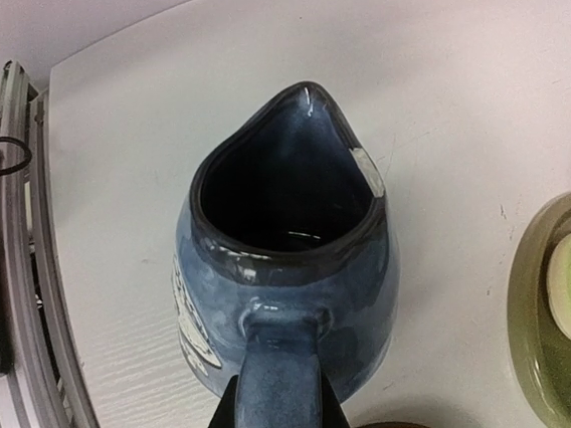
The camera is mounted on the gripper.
Estimate the distance between the camera and the point at (216, 117).
(a) 23.0 centimetres
(b) 12.8 centimetres
-> a
Which is the far one, the point at (47, 203) or the point at (437, 301)?
(a) the point at (47, 203)
(b) the point at (437, 301)
-> a
Estimate the distance between the camera and the point at (318, 77).
(a) 23.8 centimetres
(b) 16.8 centimetres
(c) 11.9 centimetres
(d) 33.7 centimetres
-> a
what is distance of the point at (341, 347) to the camera
(a) 3.1 centimetres
(b) 15.4 centimetres
(c) 9.0 centimetres
(d) 5.2 centimetres
-> c
dist the point at (65, 422) to the point at (437, 301)?
(a) 102.5 centimetres
(b) 48.5 centimetres
(c) 22.9 centimetres
-> c
Checking: how far is the point at (65, 422) from my camera right now?
(a) 15.3 centimetres
(b) 32.8 centimetres
-> a
Is it more than 10 centimetres from the camera to the point at (165, 176)?
(a) Yes
(b) No
-> a
